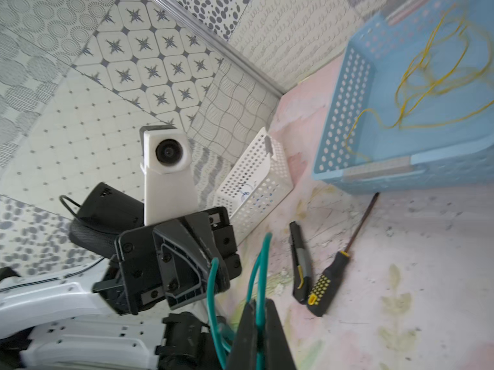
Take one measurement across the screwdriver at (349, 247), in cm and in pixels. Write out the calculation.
Physical size: about 17.4 cm
Endpoints: (312, 312), (377, 200)
Apparent size = sqrt((377 - 312)^2 + (312 - 200)^2) = 129 px
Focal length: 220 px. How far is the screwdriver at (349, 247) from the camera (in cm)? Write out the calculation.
Distance from the camera = focal length * physical size / apparent size = 220 * 17.4 / 129 = 29.7 cm
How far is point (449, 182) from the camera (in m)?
0.242
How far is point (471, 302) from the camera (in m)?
0.193
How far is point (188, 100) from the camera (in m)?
0.736
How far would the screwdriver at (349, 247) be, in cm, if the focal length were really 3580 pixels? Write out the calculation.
Distance from the camera = focal length * physical size / apparent size = 3580 * 17.4 / 129 = 482.9 cm
